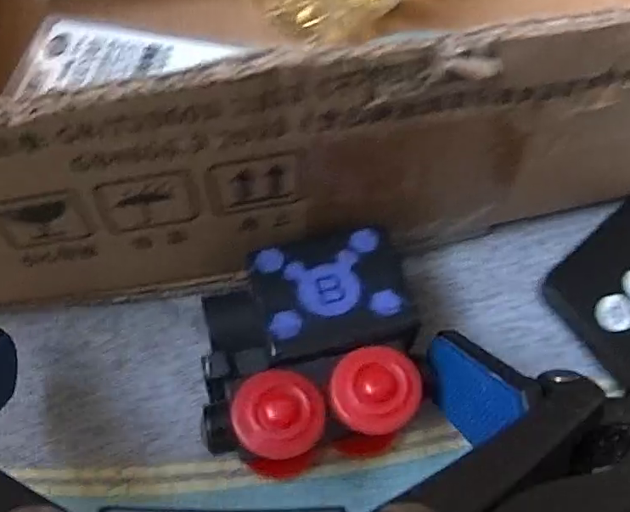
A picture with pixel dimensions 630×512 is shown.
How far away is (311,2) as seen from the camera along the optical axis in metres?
0.18

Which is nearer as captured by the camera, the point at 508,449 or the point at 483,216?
the point at 508,449

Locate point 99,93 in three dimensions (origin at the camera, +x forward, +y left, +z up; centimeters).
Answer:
(10.4, 3.8, 2.8)

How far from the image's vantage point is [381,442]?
14.2 centimetres

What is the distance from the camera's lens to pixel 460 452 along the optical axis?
15.4 centimetres

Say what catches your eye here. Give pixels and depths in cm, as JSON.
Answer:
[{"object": "toy train", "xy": [313, 338], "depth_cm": 13.7}]

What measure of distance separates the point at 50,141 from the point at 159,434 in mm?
80

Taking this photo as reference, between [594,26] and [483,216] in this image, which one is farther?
[483,216]

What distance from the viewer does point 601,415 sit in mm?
92

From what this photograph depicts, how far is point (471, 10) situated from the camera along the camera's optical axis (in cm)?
21.1

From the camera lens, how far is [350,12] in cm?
17.9

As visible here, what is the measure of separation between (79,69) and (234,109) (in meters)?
0.09

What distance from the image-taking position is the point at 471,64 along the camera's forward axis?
11.6 cm

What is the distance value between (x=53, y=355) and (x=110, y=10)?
0.388 ft

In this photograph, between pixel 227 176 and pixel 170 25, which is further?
pixel 170 25

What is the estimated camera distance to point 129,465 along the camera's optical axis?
0.482 feet

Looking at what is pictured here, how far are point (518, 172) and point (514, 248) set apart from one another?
0.03m

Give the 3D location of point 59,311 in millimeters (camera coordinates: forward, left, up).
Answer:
(163, 69, -16)
